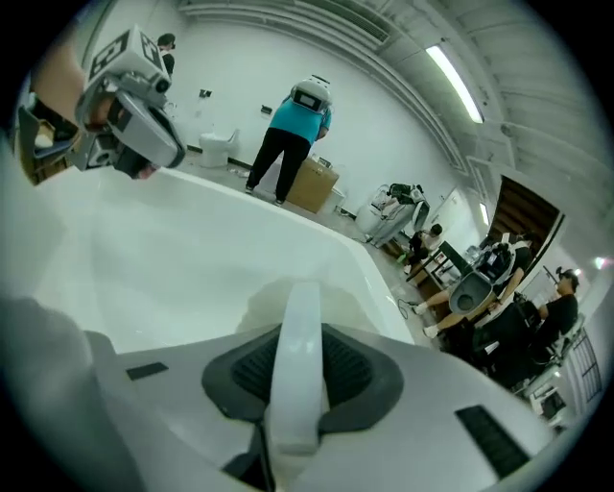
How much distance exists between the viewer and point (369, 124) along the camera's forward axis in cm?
182.9

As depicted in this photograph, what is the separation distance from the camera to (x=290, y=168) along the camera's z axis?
1306 millimetres

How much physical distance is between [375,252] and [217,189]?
230.4 centimetres

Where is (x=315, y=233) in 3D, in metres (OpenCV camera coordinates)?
(0.015, -0.032, 0.293)

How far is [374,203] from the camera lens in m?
2.526

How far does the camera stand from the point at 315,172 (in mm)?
1673

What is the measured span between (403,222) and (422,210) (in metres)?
0.334

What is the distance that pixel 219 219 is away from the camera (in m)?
0.250

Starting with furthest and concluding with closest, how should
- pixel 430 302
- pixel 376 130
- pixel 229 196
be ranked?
pixel 376 130 > pixel 430 302 > pixel 229 196

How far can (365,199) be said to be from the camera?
8.647ft

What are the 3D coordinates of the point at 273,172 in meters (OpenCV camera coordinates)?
(-0.419, -0.957, 1.646)

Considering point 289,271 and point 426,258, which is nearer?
point 289,271

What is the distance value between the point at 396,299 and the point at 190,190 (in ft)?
6.098

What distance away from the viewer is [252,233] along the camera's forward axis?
0.271 m

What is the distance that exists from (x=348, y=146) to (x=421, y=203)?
144.4 centimetres

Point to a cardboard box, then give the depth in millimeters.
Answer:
(312, 185), 1792 millimeters

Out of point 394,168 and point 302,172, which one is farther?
point 394,168

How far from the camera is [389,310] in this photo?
21.6 cm
